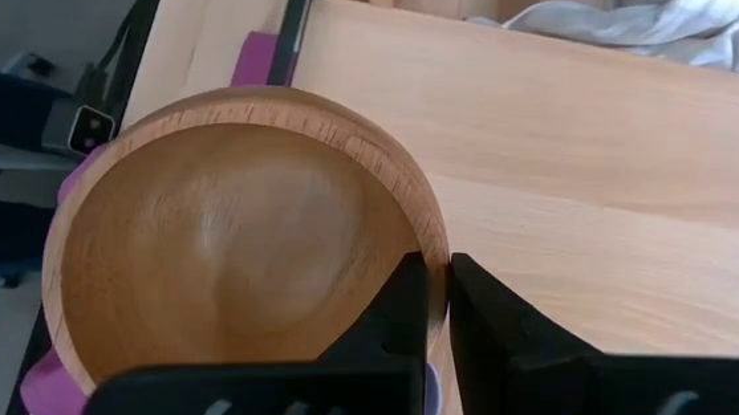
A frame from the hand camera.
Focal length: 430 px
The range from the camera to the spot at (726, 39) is 34 centimeters.
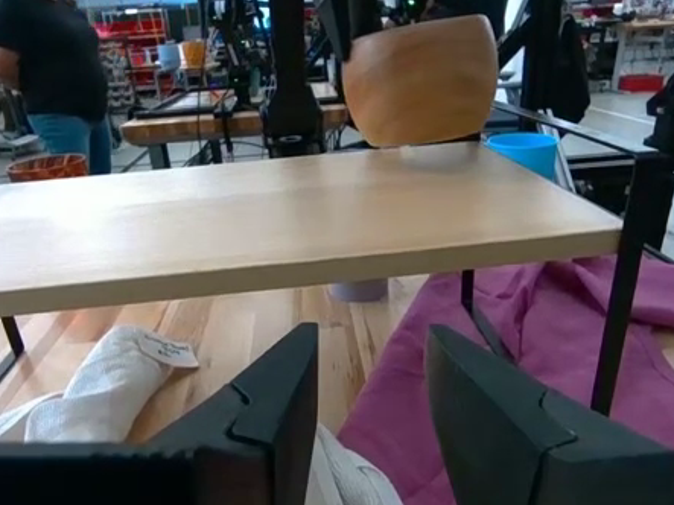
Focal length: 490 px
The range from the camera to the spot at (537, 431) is 6 centimeters.
